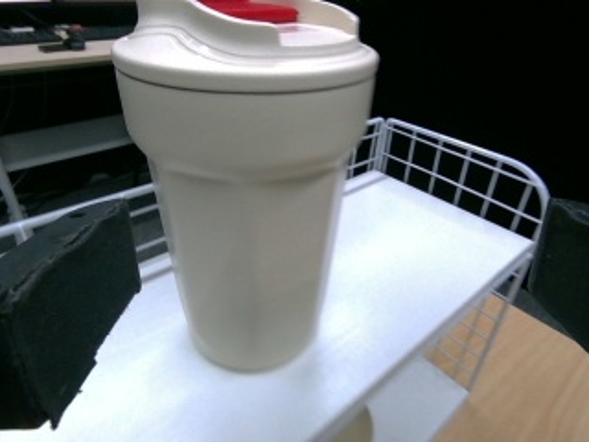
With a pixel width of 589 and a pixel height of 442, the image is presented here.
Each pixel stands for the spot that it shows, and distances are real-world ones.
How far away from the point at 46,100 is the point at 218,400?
6.742 ft

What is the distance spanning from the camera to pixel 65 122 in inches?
76.01

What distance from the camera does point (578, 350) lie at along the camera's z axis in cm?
45.7

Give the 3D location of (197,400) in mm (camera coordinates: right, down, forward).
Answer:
(-43, 81, 180)

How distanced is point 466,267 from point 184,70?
0.217m

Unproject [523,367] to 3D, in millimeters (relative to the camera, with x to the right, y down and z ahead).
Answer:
(257, 164, 437)

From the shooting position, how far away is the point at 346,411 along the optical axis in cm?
17.8

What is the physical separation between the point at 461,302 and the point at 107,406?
7.57 inches

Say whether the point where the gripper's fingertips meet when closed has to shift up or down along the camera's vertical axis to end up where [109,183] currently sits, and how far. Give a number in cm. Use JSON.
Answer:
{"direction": "up", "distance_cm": 20.2}

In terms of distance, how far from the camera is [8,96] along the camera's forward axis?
1.698 m

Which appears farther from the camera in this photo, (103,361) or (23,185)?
(23,185)

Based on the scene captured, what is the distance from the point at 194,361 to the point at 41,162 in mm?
1840

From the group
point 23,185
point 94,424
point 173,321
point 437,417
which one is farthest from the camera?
point 23,185

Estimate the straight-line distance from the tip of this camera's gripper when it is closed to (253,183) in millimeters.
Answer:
41

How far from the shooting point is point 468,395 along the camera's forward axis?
1.287 ft

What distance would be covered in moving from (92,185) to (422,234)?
2.179m

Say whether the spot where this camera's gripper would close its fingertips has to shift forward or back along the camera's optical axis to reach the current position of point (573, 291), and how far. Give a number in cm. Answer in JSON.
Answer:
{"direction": "back", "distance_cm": 3.5}

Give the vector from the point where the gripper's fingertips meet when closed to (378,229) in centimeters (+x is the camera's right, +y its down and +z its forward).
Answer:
(5.0, 0.4, 18.6)

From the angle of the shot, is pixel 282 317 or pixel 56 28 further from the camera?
pixel 56 28

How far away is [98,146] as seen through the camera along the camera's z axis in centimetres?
182.0

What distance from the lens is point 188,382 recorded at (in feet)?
0.616

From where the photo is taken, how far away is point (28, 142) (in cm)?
170.7

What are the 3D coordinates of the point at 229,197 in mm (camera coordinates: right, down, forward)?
(-23, -8, 141)

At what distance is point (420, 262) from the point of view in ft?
0.868

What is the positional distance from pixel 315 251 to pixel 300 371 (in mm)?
64

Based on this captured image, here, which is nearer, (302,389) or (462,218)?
(302,389)

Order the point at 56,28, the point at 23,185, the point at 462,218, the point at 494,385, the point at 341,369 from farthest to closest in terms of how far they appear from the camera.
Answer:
1. the point at 23,185
2. the point at 56,28
3. the point at 494,385
4. the point at 462,218
5. the point at 341,369
